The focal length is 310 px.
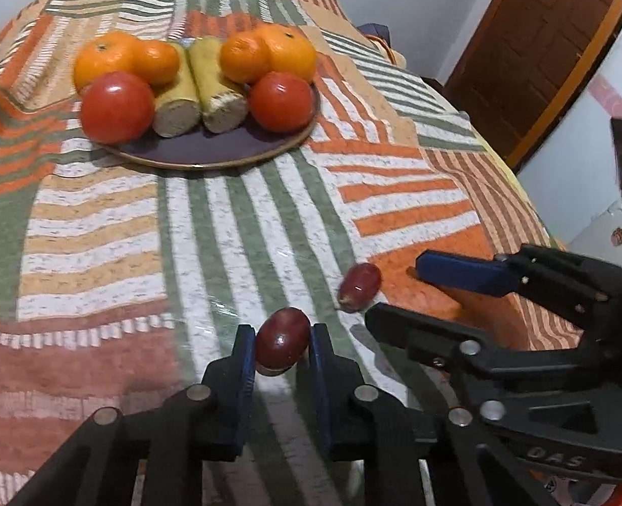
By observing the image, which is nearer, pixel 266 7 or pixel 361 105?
pixel 361 105

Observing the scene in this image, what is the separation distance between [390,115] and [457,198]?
11.1cm

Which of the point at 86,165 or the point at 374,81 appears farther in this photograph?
the point at 374,81

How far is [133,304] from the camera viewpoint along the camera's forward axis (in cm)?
12.3

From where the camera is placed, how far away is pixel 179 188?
6.55 inches

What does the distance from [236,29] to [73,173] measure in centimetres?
28.5

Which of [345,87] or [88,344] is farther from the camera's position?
[345,87]

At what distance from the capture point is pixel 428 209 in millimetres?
207

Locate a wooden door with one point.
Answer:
(546, 31)

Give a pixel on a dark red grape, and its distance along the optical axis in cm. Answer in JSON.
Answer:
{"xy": [282, 337], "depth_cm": 11.2}

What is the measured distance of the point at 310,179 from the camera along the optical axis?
0.193m

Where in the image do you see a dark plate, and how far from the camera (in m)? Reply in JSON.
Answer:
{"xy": [208, 152], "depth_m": 0.186}

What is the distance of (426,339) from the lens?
0.109 m

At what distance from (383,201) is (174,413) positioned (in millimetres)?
173

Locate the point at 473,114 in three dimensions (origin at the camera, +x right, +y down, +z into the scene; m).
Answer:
(1.117, -0.924, 1.734)

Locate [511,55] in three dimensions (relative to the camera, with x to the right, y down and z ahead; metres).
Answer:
(1.282, -1.216, 1.330)

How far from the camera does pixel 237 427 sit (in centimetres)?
6.9

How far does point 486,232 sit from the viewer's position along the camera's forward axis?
8.98 inches

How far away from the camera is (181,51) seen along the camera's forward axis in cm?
20.9

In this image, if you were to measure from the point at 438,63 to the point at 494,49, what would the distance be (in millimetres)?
477
